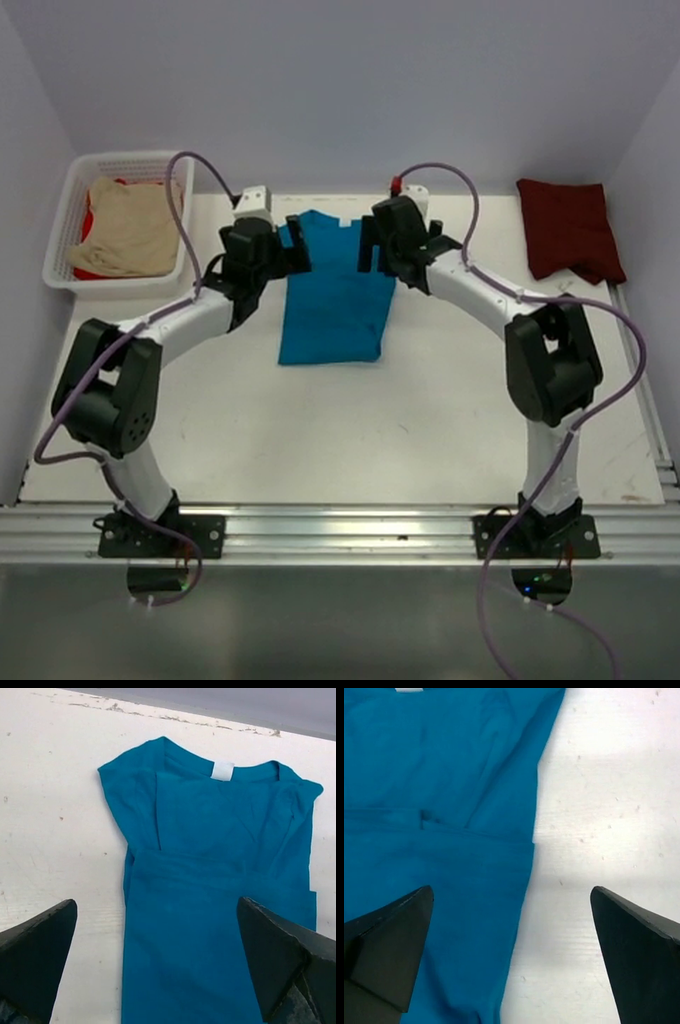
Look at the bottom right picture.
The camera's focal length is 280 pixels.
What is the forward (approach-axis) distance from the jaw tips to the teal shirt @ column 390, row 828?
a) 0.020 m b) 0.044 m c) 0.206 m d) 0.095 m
d
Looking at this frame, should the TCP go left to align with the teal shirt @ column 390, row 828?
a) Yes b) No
a
